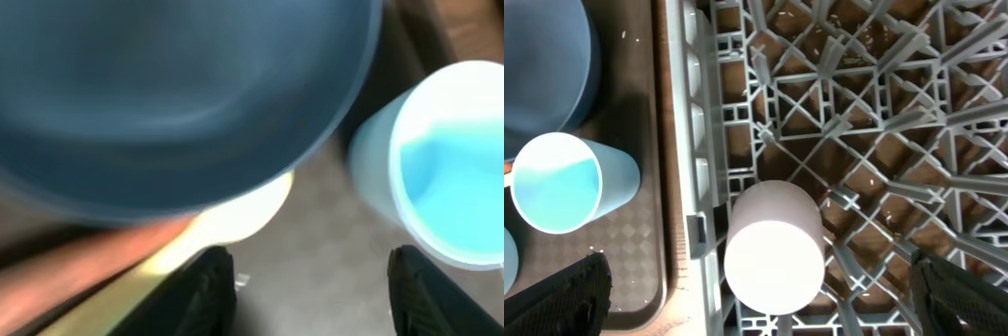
For the TCP to reach the carrot located at <32, 283>, what translation is needed in the TCP frame, in millimeters?
114mm to the left, then 71mm down, then 60mm forward.
To aim at the dark blue plate located at <114, 29>, where should the TCP go, across and up or down, in millimeters?
96mm to the left, then 12mm up.
To grab the light blue cup located at <466, 173>, do I steer left or right?
Right.
Robot, how far forward along the tool axis is the dark blue plate located at <114, 29> from your fingertips, in millimeters?
About 145mm.
What's the approach distance from the fingertips to the light blue cup located at <466, 173>, in millimeters?
About 101mm.
